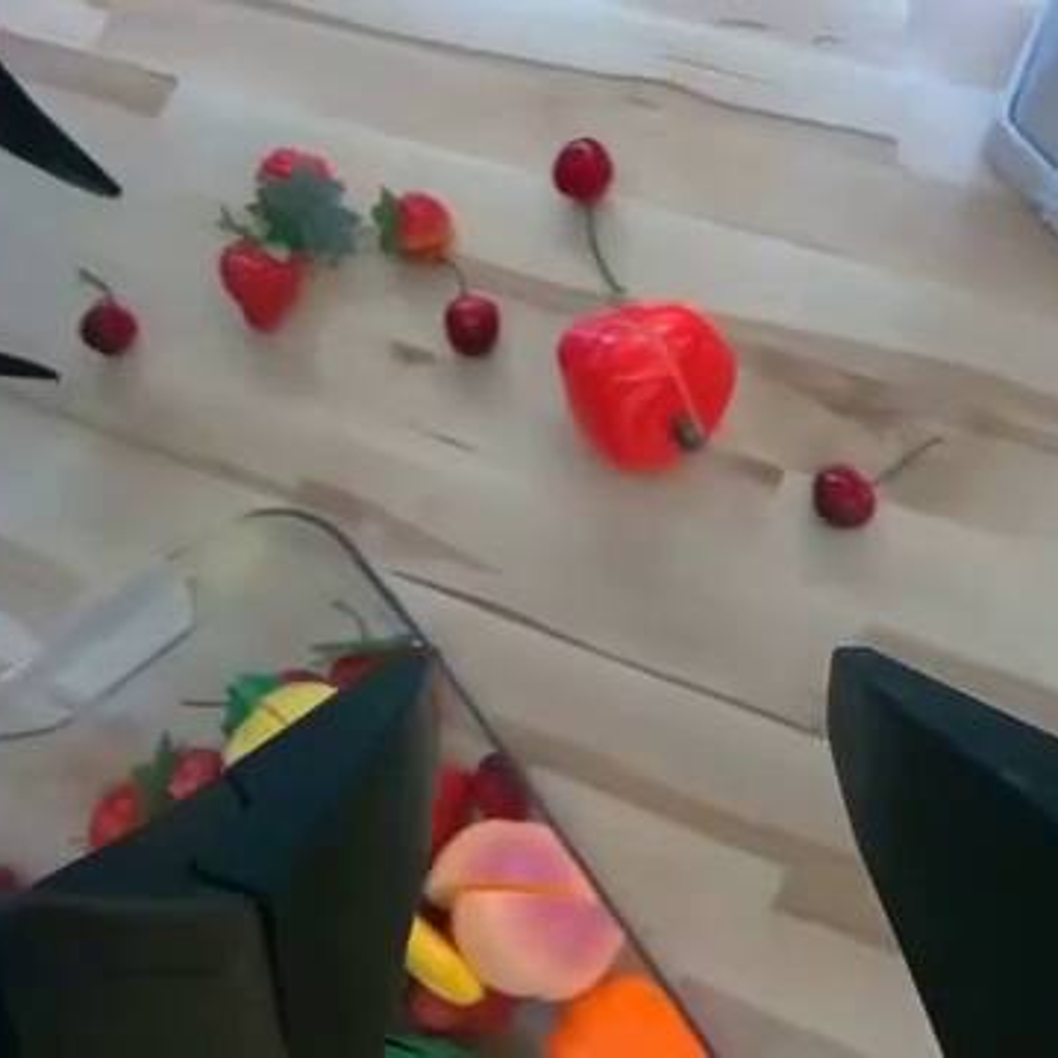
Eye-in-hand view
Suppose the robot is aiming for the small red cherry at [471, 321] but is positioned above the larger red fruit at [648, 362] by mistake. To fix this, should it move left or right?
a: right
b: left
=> b
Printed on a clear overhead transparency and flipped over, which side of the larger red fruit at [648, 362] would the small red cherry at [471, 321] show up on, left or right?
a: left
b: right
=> b
